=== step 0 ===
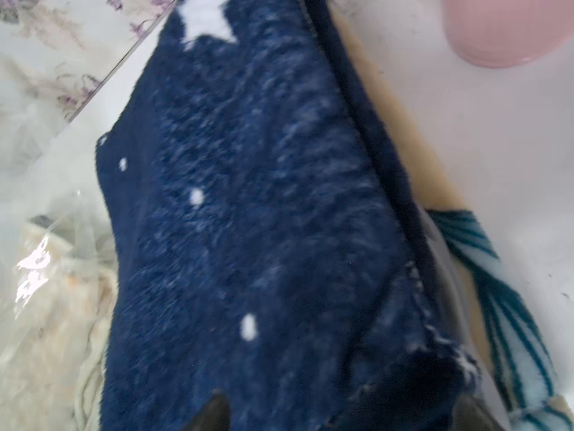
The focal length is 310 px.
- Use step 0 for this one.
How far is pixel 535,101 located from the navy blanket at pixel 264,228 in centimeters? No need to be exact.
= 19
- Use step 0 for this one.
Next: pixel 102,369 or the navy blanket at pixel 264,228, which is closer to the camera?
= navy blanket at pixel 264,228
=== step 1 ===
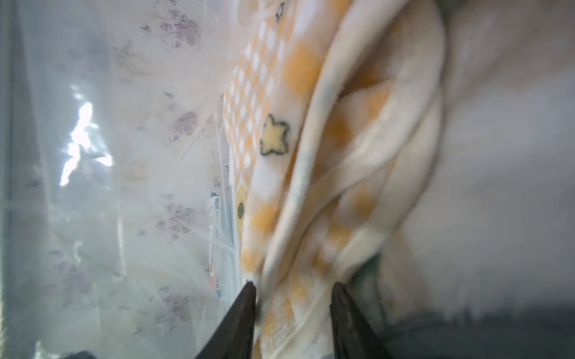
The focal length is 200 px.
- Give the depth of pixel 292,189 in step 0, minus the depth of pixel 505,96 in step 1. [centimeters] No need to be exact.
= 10
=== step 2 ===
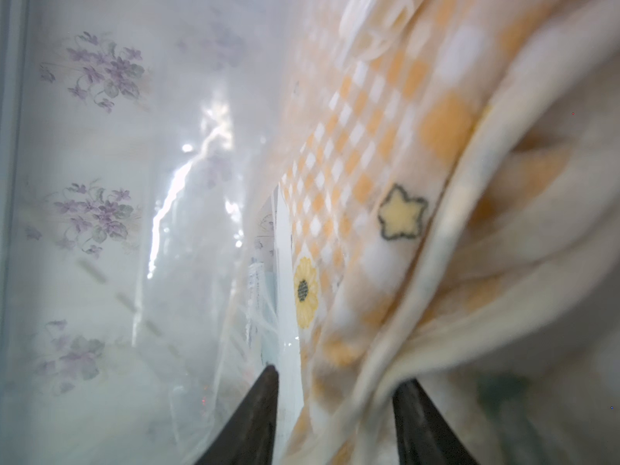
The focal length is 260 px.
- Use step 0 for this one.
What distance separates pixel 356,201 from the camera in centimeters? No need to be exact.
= 13
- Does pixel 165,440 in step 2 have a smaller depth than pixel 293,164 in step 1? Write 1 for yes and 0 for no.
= 0
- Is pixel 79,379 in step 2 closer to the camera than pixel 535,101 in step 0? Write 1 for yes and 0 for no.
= 0
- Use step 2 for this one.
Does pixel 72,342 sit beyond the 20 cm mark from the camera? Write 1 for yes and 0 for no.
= 1
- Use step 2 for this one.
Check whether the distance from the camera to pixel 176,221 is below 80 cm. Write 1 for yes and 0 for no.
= 1
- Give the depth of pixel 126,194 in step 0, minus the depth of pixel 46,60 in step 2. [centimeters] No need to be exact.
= -16
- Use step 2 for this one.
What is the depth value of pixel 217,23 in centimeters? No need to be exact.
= 52
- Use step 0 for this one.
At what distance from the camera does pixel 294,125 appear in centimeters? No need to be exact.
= 16
